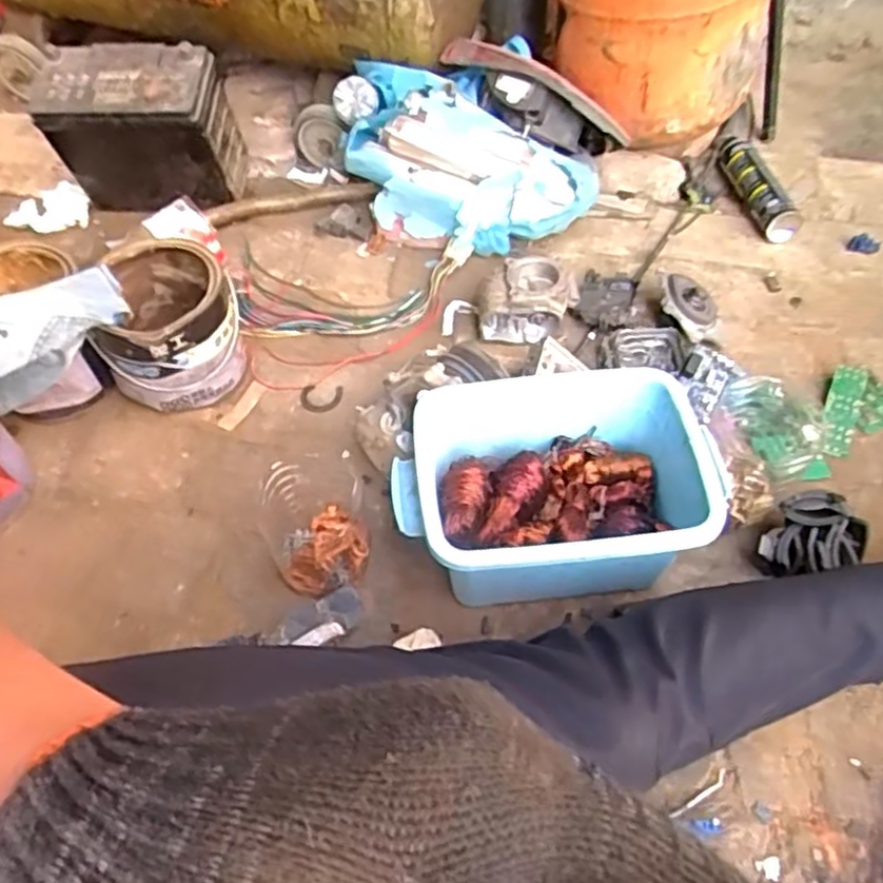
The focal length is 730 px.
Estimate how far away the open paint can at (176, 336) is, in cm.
89.5
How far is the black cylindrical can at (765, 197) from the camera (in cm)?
108.8
